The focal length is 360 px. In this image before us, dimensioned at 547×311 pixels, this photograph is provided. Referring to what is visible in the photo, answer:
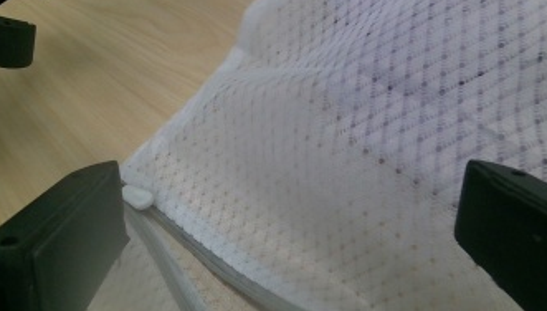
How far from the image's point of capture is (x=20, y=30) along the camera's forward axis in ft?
0.52

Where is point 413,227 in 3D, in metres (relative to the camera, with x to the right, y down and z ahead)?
(0.055, 0.028, 0.145)

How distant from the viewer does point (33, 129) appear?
0.23 meters

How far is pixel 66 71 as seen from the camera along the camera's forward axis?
0.26m

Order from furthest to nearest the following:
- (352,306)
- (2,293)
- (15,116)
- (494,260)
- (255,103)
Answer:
(15,116)
(255,103)
(352,306)
(494,260)
(2,293)

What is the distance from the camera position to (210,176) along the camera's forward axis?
188 millimetres

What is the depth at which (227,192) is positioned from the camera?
0.596 ft

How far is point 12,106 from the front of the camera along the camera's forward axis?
25.3 centimetres

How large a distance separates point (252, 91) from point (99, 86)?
4.85 inches

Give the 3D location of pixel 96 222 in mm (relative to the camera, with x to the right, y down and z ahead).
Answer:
(-38, 14, 75)

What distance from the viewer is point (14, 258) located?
54mm

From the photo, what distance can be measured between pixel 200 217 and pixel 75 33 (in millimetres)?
213

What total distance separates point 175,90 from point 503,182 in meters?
0.19

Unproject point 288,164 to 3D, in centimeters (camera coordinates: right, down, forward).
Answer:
(0.7, 0.4, 17.2)

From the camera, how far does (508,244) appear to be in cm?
8.0

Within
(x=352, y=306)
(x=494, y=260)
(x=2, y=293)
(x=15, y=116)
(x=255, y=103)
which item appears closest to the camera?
(x=2, y=293)

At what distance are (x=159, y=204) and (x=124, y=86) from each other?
98 mm

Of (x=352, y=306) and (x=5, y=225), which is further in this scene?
(x=352, y=306)

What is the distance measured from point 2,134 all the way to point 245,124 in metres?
0.18

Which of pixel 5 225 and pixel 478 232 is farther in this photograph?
pixel 478 232

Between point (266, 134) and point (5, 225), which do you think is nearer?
point (5, 225)

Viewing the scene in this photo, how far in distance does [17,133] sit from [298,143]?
0.650ft

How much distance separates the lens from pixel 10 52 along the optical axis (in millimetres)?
162
